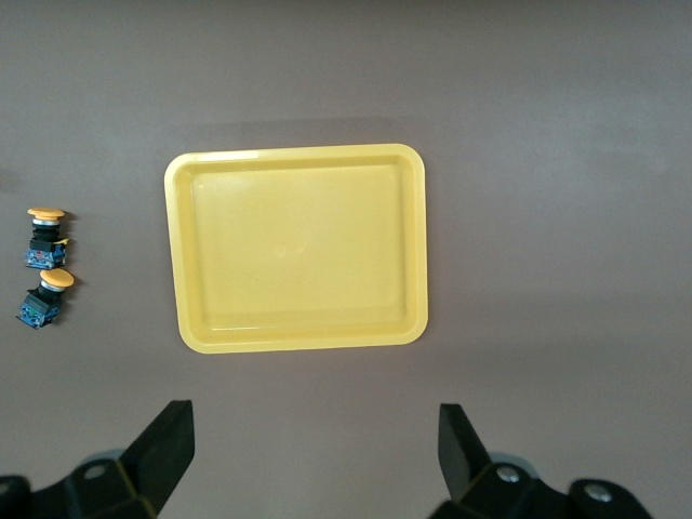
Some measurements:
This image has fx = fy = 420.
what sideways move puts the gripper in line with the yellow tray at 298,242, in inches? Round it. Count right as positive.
-2

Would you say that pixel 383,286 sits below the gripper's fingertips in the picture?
no

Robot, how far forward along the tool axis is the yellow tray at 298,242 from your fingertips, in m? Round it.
0.42

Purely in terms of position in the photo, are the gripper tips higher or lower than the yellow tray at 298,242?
lower

